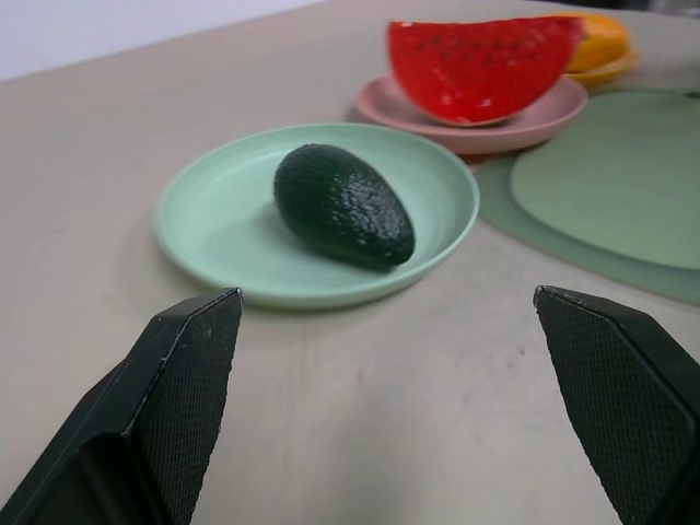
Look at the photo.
proximity winner the spot at pixel (x=359, y=473) vs the spot at pixel (x=378, y=187) ... the spot at pixel (x=359, y=473)
depth at the spot at pixel (x=415, y=429) ... 6.5 inches
distance camera to the spot at pixel (x=127, y=264) ... 9.6 inches
depth at the spot at pixel (x=346, y=213) ... 8.8 inches
depth at the spot at pixel (x=471, y=490) ... 5.7 inches
3D distance between the spot at pixel (x=359, y=473) and the spot at pixel (x=415, y=429) ... 1.1 inches
camera depth of the spot at pixel (x=354, y=313) ... 8.3 inches
